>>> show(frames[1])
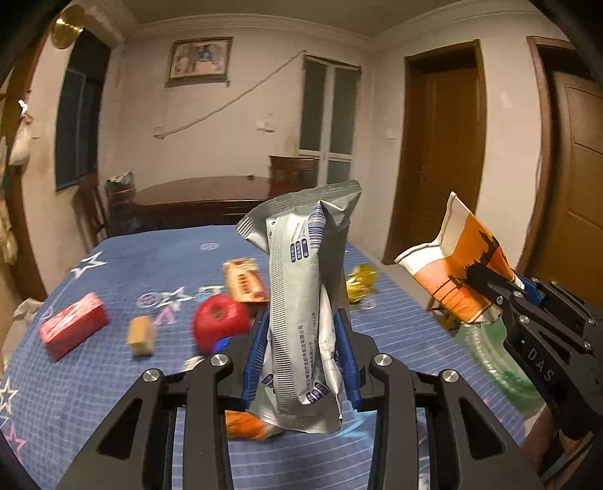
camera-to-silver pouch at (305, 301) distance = 4.0 inches
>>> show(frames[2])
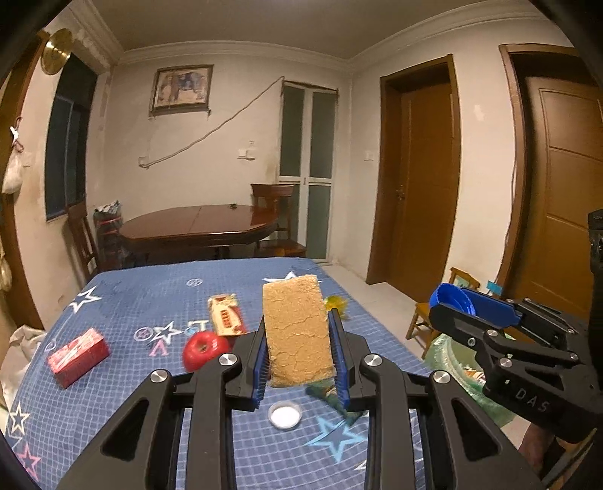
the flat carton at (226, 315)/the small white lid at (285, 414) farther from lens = the flat carton
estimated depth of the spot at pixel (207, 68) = 59.5 inches
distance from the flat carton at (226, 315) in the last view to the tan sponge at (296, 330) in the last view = 13.9 inches
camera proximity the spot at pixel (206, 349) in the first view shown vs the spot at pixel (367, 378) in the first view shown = the spot at pixel (367, 378) in the first view shown
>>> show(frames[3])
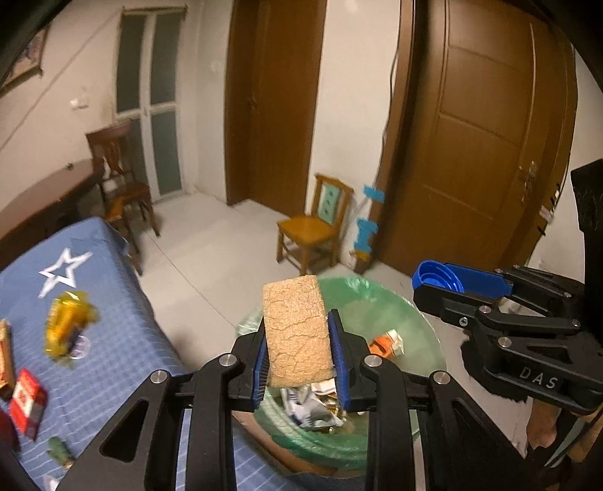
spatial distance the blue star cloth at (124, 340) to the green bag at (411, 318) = 14.4 inches
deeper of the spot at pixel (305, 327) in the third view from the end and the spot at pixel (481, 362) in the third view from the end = the spot at pixel (481, 362) in the third view from the end
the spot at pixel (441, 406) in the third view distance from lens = 1.9 inches
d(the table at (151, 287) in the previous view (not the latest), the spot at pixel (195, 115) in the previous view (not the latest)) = 74.8 inches
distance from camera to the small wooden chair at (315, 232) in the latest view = 46.6 inches
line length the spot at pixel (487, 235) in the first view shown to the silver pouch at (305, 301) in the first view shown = 4.9 inches
